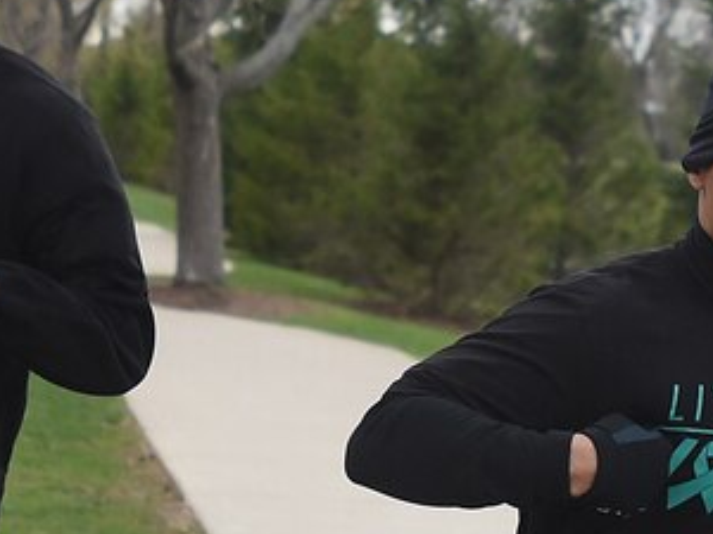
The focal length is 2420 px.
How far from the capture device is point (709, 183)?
3.47m

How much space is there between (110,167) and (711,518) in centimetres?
115

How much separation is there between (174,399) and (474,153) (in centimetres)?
1214

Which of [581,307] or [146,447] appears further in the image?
[146,447]

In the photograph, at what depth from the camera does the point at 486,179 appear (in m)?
26.7

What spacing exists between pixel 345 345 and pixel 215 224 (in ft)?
13.9

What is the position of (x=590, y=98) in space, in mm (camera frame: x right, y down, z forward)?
(3060, -2207, 31730)

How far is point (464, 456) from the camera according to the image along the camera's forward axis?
3.16 metres

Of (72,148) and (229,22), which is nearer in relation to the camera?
(72,148)

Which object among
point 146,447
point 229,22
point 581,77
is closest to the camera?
point 146,447

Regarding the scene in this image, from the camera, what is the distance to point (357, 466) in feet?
10.8

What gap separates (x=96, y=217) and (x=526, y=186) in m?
23.6

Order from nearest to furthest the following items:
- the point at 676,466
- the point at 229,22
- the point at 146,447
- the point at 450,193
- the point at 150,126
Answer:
the point at 676,466 < the point at 146,447 < the point at 450,193 < the point at 229,22 < the point at 150,126

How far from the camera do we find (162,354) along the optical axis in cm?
1731

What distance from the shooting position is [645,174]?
106 ft

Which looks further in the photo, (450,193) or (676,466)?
(450,193)

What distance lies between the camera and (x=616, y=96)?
3213 cm

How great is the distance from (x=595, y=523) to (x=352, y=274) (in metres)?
27.9

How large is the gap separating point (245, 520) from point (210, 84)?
1299 cm

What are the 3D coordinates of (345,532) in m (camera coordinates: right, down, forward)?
(-0.05, 1.14, 10.34)

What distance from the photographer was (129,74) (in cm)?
5544

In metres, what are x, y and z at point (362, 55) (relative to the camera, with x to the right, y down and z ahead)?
(0.07, -2.62, 30.00)

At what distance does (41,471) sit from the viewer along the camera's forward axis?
11483mm
